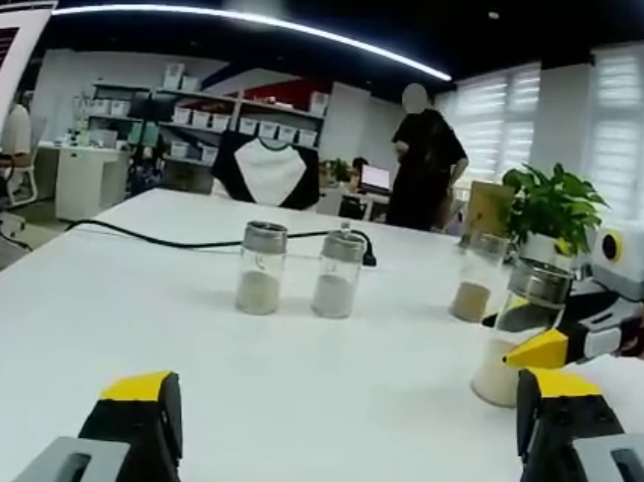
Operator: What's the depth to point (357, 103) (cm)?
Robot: 484 centimeters or so.
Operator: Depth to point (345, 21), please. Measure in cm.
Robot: Close to 309 centimeters.
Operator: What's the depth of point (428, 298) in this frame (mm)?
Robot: Approximately 461 millimeters.
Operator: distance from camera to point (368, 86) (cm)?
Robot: 480 centimeters.
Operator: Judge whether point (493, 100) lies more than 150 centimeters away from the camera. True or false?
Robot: True.
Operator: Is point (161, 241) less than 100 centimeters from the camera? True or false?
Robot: True.
